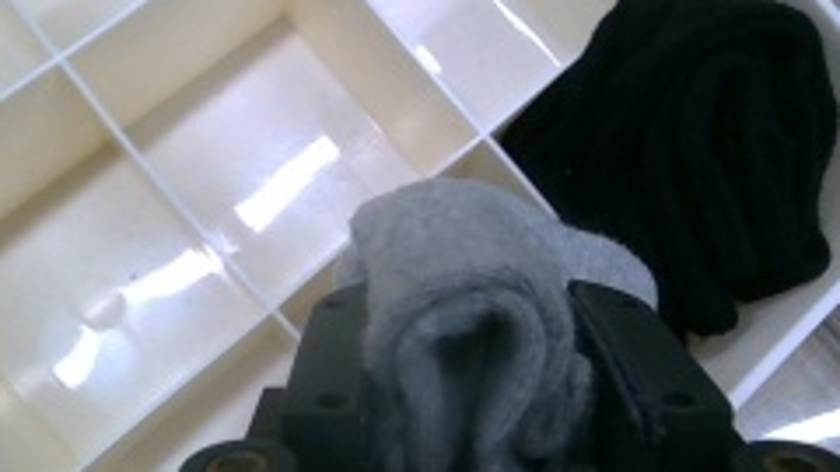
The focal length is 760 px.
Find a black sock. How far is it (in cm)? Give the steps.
Location: (694, 141)
Edges: (599, 28), (829, 264)
Span in the image = sqrt((829 - 599)^2 + (264 - 28)^2) = 330 px
Actual span: about 6.6 cm
Distance from the camera = focal length * actual span / span in the image = 760 * 6.6 / 330 = 15.2 cm
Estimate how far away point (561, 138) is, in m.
0.169
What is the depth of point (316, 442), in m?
0.073
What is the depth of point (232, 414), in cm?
18.8
